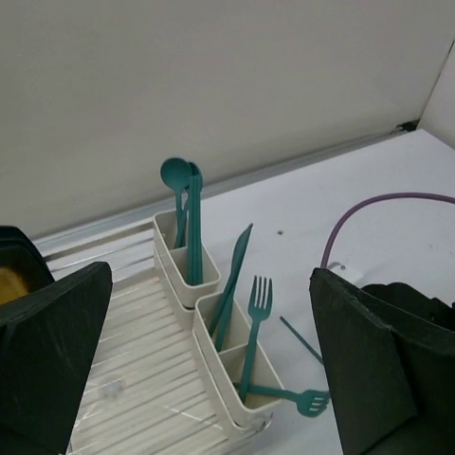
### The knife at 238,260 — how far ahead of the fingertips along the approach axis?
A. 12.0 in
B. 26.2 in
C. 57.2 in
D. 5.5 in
D

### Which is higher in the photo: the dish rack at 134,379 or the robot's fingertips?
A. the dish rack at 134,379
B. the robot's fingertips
B

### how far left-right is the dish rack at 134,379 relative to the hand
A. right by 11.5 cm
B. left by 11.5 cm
B

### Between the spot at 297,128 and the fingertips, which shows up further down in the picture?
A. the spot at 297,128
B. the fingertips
B

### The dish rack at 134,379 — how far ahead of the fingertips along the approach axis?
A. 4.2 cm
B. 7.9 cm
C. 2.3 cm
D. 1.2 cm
B

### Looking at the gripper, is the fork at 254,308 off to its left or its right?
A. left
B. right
B

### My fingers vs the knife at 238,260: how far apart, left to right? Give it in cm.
Right by 2.0 cm

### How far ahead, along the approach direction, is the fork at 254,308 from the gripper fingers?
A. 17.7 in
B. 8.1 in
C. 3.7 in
C

